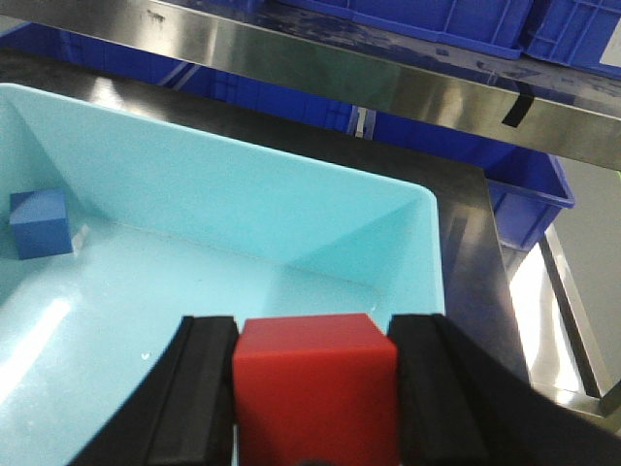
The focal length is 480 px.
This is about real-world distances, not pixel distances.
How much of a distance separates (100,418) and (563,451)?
277 millimetres

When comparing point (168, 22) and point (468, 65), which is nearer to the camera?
point (168, 22)

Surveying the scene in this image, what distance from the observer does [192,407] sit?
0.078 m

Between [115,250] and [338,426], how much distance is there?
1.044ft

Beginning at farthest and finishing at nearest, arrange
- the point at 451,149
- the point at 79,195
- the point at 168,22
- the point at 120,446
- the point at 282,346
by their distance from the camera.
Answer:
the point at 451,149
the point at 168,22
the point at 79,195
the point at 282,346
the point at 120,446

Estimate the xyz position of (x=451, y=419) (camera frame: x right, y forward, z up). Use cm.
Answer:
(2.2, 7.6, -3.2)

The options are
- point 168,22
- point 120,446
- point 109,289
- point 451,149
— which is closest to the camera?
point 120,446

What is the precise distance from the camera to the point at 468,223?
1.626 ft

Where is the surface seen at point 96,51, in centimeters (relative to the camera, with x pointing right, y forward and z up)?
(-58.1, 131.1, 45.0)

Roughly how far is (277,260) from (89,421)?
17.6cm

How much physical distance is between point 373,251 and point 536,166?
101.6 cm

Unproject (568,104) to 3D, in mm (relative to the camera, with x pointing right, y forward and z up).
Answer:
(274, 514, 120)

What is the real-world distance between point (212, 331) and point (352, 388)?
0.031 meters

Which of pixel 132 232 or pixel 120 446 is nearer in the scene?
pixel 120 446

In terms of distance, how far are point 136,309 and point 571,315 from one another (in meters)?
0.953

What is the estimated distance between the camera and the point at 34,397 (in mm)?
279

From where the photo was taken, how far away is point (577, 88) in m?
0.607

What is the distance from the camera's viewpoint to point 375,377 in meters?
0.096

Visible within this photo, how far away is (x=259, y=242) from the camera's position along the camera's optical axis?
0.387 metres

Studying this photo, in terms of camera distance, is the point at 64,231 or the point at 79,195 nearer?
the point at 64,231

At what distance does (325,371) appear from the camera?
9.5cm

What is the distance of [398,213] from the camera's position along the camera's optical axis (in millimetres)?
351

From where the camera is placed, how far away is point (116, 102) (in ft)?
1.790
